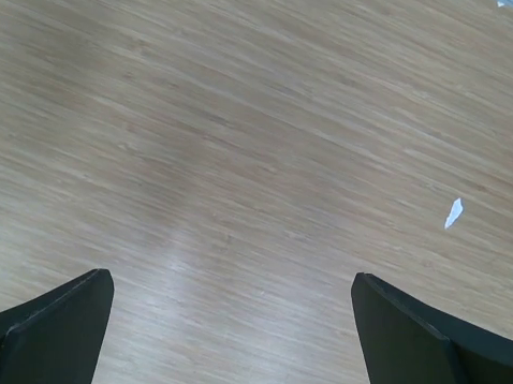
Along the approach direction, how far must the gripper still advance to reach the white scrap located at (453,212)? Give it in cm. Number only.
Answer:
17.5
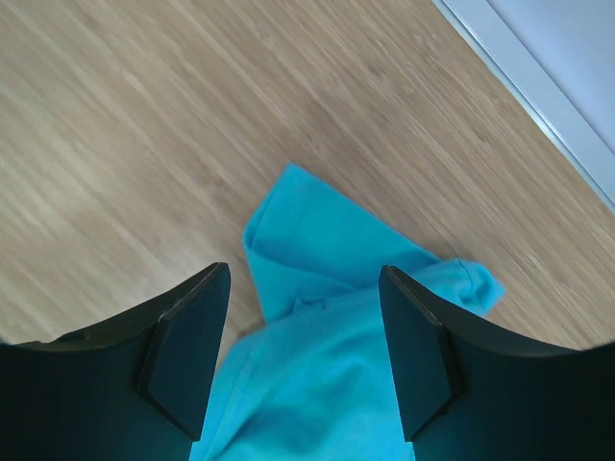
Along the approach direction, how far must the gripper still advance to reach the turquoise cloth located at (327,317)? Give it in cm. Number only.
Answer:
0.9
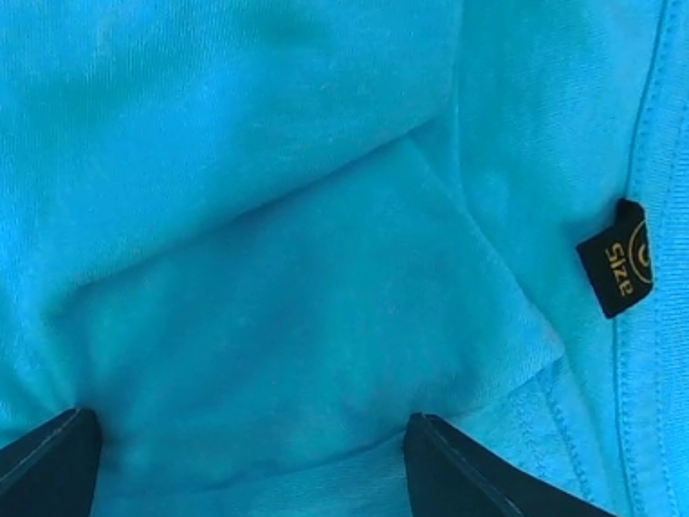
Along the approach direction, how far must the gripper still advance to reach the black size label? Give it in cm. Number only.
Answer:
1.8
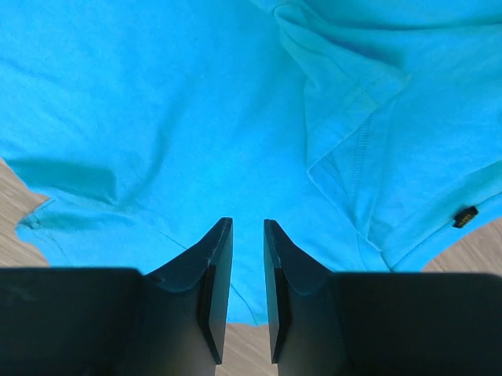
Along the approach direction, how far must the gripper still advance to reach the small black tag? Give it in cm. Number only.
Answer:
4.7
